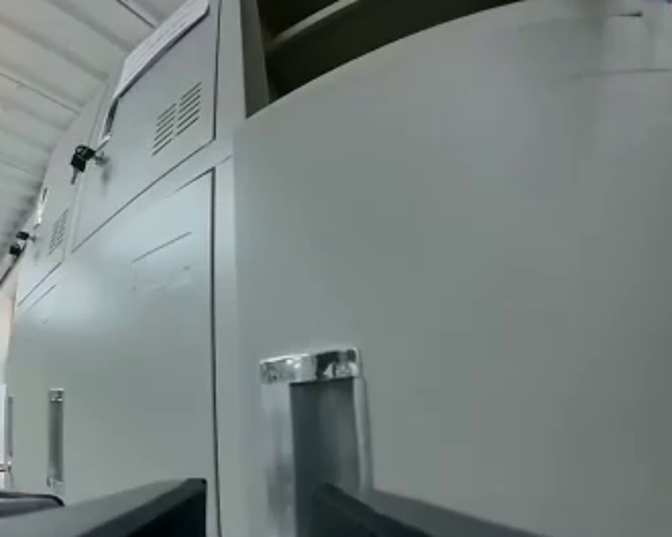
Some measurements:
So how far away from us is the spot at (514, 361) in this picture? 101 mm
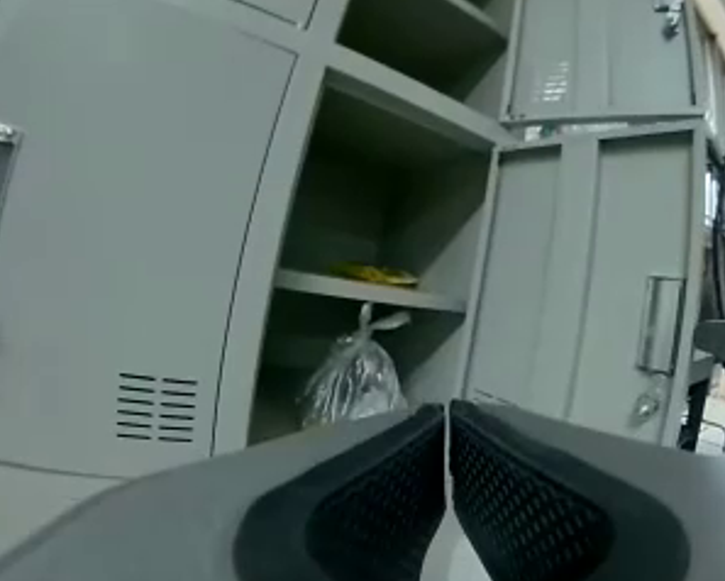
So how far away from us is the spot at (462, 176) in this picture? 568 mm
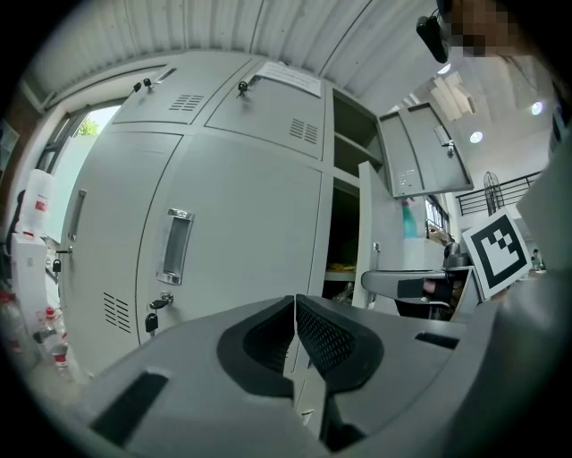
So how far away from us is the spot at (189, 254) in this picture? 170 mm
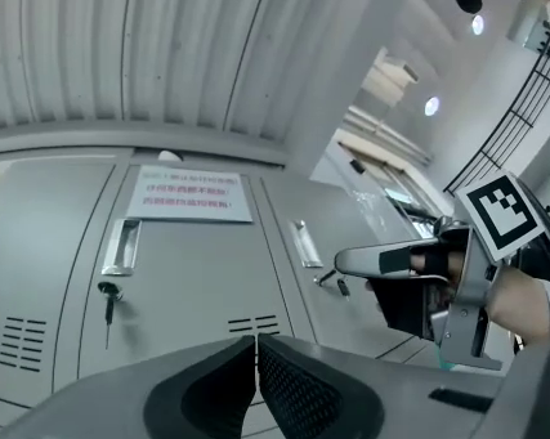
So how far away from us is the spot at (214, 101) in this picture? 1208 mm
